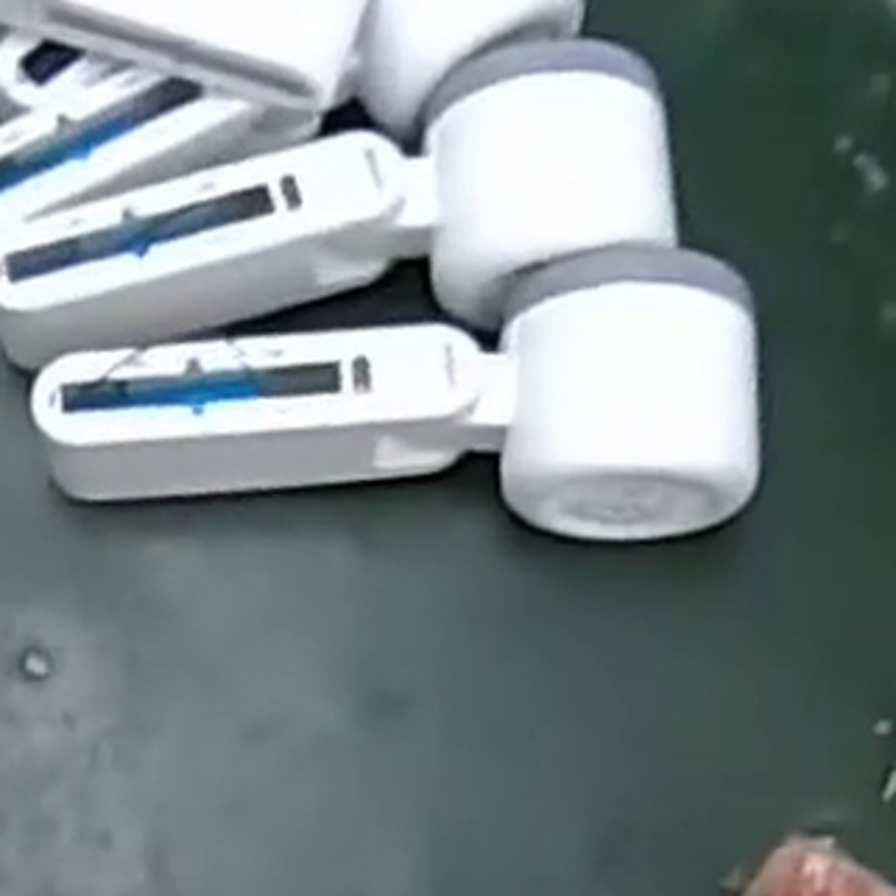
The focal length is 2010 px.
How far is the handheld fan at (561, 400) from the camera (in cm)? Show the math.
Edge pixels: (30, 395), (760, 395)
Real size ≈ 17.7 cm
Size in the image = 760 - 30 = 730 px
Distance = focal length * real size / size in the image = 2010 * 17.7 / 730 = 48.7 cm
